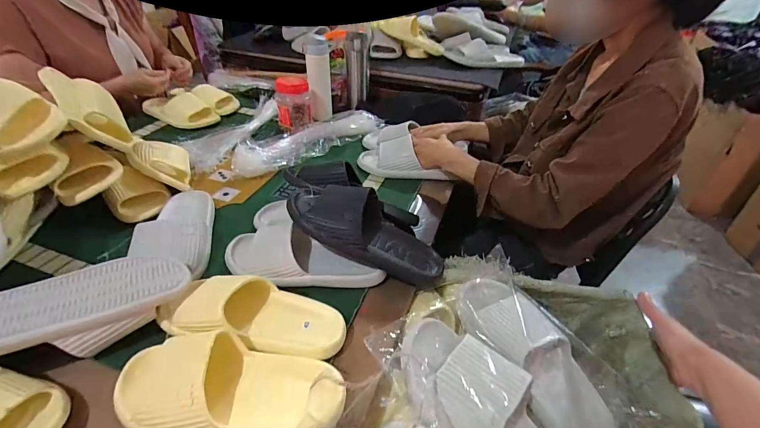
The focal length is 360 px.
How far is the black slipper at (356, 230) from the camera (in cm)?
59.0
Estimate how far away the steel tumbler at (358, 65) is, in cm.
108.6
